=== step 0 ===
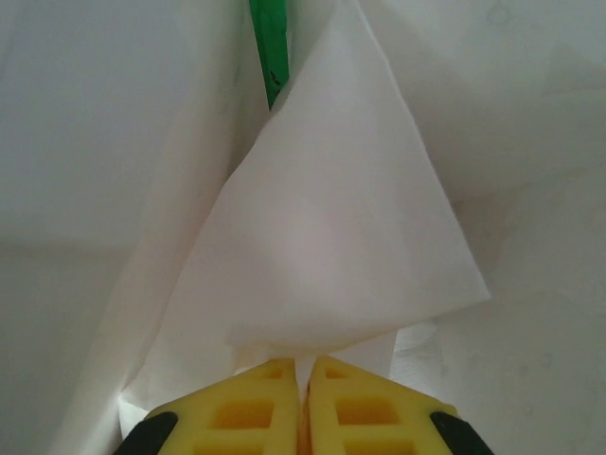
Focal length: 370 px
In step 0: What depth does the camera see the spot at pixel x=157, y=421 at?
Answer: 61mm.
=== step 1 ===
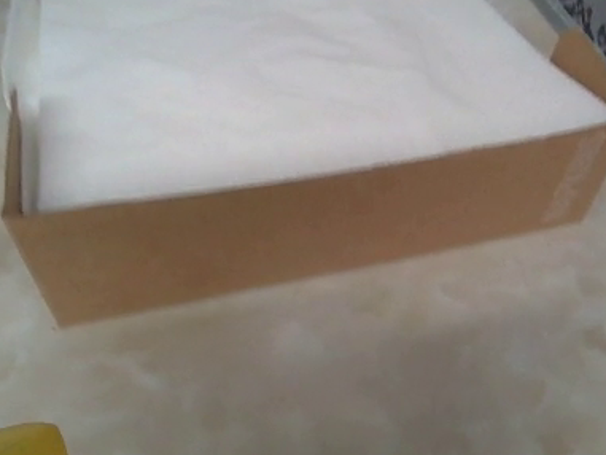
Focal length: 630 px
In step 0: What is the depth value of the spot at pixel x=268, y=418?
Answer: 69mm.
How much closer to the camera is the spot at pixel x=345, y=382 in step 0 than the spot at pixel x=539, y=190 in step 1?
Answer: 153mm.
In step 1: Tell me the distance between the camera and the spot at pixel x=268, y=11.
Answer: 264mm.
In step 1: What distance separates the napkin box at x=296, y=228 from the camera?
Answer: 209mm.
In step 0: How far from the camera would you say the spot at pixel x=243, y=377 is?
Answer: 77mm.
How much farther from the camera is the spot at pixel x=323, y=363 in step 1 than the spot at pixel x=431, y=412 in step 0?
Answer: 146mm.
